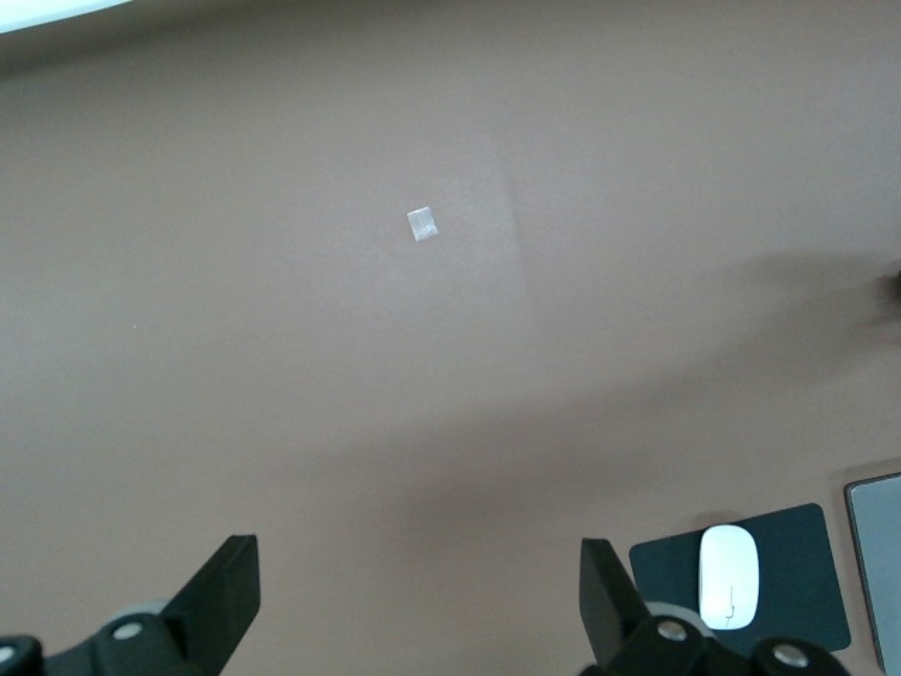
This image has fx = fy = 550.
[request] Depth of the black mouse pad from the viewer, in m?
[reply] 0.569m.
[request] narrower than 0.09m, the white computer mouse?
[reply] yes
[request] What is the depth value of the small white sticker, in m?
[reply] Roughly 0.556m.
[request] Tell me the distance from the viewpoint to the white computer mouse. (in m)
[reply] Looks like 0.553m.
